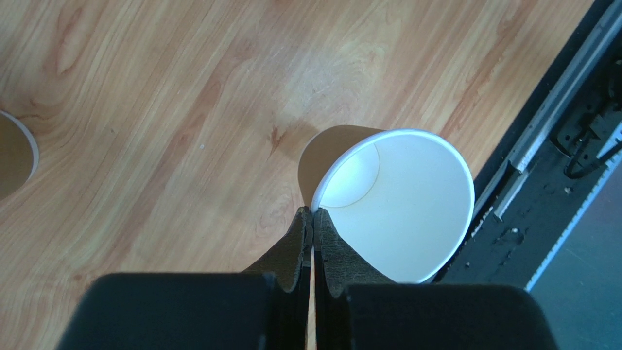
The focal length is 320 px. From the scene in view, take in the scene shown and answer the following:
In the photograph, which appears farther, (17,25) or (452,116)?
(452,116)

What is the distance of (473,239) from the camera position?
353mm

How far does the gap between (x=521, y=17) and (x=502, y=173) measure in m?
0.158

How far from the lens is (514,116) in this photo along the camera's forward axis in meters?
0.333

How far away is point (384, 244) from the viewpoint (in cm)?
18.5

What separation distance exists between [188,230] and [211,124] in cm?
9.3

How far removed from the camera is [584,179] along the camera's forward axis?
37.1cm

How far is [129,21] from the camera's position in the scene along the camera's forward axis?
0.730 feet

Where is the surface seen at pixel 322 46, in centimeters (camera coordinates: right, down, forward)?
(0.6, -11.0, 26.3)

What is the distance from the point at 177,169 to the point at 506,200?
0.344 meters

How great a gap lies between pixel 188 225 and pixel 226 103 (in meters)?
0.108

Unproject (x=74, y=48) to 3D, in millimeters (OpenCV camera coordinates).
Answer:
(-168, -90, 218)

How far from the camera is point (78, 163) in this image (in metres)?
0.234

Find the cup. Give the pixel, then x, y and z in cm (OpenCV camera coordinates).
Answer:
(397, 211), at (5.0, 2.0, 19.3)

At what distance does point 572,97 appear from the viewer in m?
0.344

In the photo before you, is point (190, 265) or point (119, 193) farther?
point (190, 265)

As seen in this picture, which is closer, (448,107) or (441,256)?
(441,256)

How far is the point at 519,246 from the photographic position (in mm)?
370

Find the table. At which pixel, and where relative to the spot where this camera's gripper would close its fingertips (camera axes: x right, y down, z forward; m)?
(219, 80), offset (-0.075, -0.096, 0.098)
